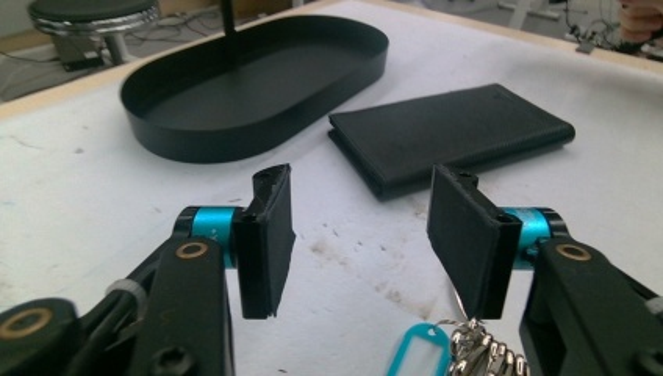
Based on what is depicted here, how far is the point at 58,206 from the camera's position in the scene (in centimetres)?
21.9

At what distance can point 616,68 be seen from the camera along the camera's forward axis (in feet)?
1.394

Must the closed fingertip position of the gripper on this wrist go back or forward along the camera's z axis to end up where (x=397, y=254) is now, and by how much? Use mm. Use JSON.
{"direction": "forward", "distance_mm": 89}

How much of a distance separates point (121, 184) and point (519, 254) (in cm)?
24.9

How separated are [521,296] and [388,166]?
10.9 cm

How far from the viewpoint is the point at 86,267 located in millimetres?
188

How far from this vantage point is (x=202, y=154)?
248 millimetres

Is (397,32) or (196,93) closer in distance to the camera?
(196,93)

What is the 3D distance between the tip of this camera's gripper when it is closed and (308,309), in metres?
0.086

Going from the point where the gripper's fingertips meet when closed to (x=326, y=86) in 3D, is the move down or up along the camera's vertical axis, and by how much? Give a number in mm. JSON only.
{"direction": "up", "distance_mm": 94}

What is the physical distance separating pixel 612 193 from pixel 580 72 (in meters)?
0.235

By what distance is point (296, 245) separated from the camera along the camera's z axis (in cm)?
20.5

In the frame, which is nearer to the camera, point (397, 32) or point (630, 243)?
point (630, 243)

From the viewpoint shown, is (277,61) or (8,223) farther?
(277,61)

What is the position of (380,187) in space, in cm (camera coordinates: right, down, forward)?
(3.2, -0.1, 22.6)

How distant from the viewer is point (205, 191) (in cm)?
23.4

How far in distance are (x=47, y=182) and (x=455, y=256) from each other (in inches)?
10.75

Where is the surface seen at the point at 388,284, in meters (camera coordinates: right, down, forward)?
(0.031, 0.053, 0.188)

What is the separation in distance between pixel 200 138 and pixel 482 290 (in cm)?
21.2

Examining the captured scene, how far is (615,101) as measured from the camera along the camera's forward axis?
0.359 metres

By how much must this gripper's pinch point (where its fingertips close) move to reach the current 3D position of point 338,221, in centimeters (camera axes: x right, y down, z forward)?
(-0.5, 1.4, 10.6)

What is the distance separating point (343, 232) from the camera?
0.699ft

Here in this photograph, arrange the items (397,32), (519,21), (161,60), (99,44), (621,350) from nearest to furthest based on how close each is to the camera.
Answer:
(621,350) < (161,60) < (397,32) < (99,44) < (519,21)

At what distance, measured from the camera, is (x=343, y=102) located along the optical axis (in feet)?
1.075

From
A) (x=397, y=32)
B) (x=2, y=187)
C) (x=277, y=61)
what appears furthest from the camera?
(x=397, y=32)

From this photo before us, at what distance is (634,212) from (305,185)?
232 millimetres

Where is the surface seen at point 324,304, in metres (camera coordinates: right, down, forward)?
(-0.004, 0.061, 0.177)
